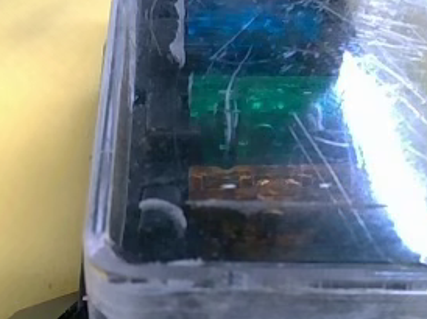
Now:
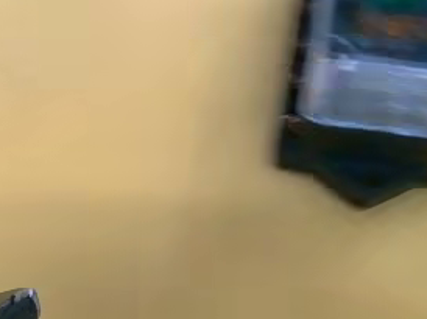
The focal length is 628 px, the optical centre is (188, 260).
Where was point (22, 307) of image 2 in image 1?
on the gripper
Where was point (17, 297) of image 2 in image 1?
on the gripper
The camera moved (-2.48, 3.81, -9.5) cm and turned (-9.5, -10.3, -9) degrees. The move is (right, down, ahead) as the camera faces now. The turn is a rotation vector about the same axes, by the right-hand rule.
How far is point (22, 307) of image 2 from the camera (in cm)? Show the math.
Match in image 1: it moves with the camera, so can't triangulate
Depth ≈ 9.7 cm
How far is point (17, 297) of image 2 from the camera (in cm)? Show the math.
Match in image 1: it moves with the camera, so can't triangulate
Depth ≈ 9.6 cm
